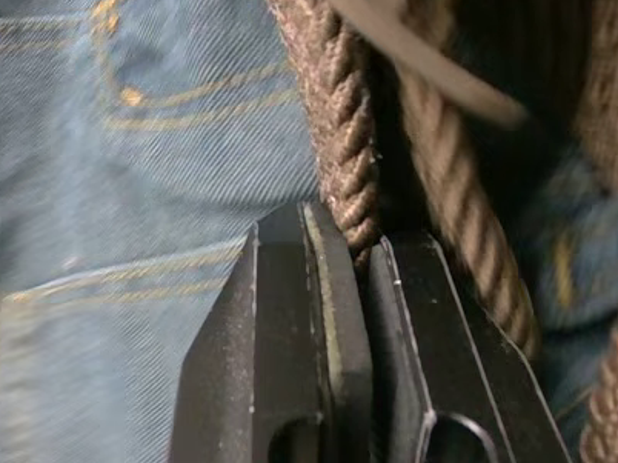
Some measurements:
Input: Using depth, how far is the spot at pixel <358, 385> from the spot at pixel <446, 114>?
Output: 1.3 inches
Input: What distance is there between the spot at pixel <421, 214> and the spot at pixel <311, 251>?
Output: 0.6 inches
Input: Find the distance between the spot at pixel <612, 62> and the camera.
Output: 2.9 inches
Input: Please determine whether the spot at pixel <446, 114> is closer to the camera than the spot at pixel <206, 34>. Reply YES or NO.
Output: YES
